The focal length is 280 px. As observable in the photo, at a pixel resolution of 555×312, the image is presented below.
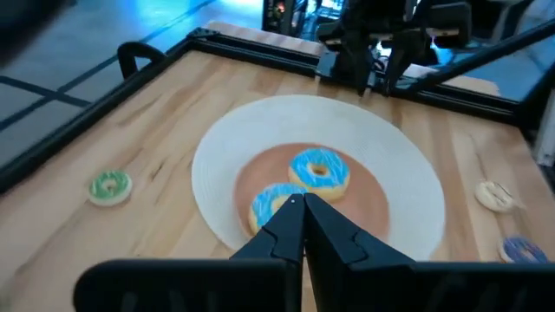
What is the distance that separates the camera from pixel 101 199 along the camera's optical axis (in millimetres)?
334

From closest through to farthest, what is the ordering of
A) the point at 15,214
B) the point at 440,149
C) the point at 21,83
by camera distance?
the point at 15,214, the point at 440,149, the point at 21,83

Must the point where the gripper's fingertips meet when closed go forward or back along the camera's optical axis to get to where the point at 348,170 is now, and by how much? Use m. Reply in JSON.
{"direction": "forward", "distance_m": 0.275}

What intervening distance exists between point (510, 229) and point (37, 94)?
2.521m

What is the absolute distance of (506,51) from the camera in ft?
1.585

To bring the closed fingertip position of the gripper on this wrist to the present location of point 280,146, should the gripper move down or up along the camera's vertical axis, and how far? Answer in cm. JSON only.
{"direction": "up", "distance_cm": 3.6}

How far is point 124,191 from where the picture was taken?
343mm

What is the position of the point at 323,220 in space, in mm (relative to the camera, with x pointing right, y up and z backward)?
(12, -18, -80)

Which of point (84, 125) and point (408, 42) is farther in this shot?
point (84, 125)

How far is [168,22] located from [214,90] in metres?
2.953

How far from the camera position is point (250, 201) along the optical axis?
350 mm

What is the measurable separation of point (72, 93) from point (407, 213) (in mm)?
2300

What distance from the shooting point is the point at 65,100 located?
186.3cm

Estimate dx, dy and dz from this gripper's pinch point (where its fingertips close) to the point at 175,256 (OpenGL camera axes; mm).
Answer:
(-124, -89, -197)

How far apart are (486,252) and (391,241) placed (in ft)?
0.408

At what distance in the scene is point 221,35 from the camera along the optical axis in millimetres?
714

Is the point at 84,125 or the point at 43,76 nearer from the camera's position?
the point at 84,125

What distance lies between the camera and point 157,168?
1.295 feet

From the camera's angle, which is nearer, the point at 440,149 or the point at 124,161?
the point at 124,161

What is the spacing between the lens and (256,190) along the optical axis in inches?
14.53

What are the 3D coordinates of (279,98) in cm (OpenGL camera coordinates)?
(0.0, 11.8, -55.2)

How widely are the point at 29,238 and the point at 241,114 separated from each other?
1.080 feet

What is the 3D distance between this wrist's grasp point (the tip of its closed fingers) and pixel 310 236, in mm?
23

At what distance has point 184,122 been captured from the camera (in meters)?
0.472

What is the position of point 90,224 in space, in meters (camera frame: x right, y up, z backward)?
(-0.219, -0.076, -0.324)

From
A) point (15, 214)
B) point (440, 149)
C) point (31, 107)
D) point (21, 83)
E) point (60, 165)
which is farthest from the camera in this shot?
point (21, 83)

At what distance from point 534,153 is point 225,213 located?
55.8 cm
